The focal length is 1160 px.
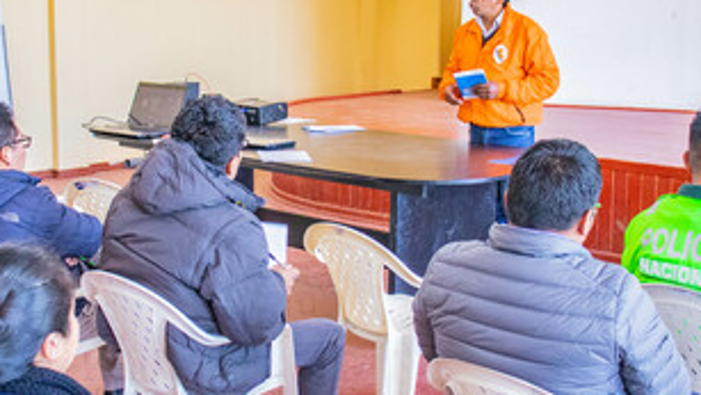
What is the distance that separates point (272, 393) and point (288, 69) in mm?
7390

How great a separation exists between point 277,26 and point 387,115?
5.43 ft

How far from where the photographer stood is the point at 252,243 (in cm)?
315

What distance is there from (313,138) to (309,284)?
30.1 inches

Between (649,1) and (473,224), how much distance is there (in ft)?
15.1

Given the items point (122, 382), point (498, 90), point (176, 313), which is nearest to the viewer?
point (176, 313)

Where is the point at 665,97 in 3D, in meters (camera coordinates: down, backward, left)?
(-0.82, -9.56, -2.56)

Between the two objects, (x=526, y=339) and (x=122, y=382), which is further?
(x=122, y=382)

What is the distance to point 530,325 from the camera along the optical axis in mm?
2489

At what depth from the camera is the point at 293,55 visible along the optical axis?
37.8 ft

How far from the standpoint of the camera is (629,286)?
96.9 inches

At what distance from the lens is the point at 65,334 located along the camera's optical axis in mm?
1789

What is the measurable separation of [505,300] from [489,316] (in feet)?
0.18

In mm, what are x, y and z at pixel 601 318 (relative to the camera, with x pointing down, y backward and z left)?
(251, -2430, -519)

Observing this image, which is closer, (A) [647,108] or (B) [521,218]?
(B) [521,218]

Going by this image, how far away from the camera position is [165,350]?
313 cm

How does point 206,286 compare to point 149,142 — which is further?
point 149,142

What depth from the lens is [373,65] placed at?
12.7m

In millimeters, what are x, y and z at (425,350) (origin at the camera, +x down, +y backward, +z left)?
(369, -2801, -181)

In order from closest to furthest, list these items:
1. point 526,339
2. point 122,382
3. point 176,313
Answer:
point 526,339 < point 176,313 < point 122,382

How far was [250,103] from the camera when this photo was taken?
607cm

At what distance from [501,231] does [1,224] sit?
1853 millimetres

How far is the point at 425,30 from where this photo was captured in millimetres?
12650
